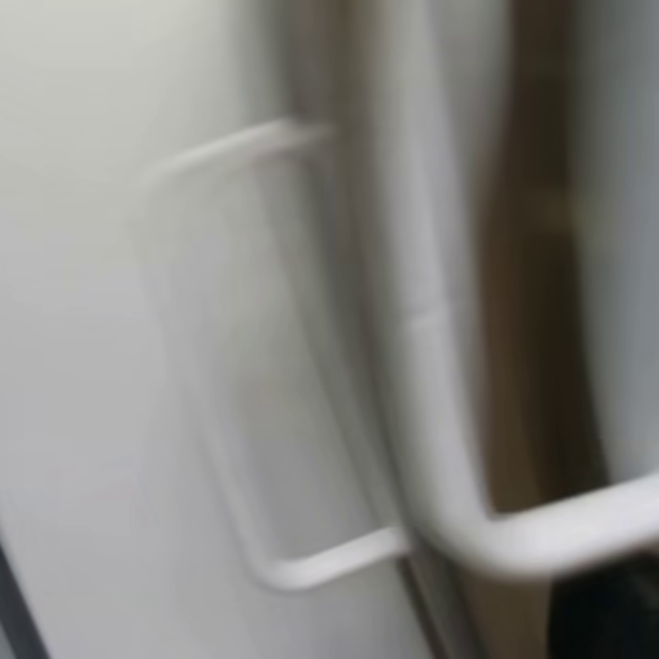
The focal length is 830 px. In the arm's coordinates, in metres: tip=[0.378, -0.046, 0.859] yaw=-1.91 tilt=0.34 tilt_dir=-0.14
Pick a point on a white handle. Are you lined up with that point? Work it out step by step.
White handle: at (214, 161)
Spot straight below the gripper: (245, 406)
Gap right in the image ~ -0.010 m
Gap up in the image ~ 0.071 m
Image right, in the arm's axes = (cos(yaw), sin(yaw)) = (cos(-1.91), sin(-1.91)) = (-0.333, -0.943)
Image up, in the arm's axes = (-sin(yaw), cos(yaw)) = (0.943, -0.333)
Move = gap right * image right + gap up * image up = -0.010 * (-0.333, -0.943) + 0.071 * (0.943, -0.333) = (0.070, -0.014) m
New position = tip + move = (0.378, -0.046) + (0.070, -0.014) = (0.448, -0.060) m
Length of the move = sqrt(0.070**2 + (-0.014)**2) = 0.071 m
Lined up (within 0.02 m)? 0.071 >= 0.02, so no
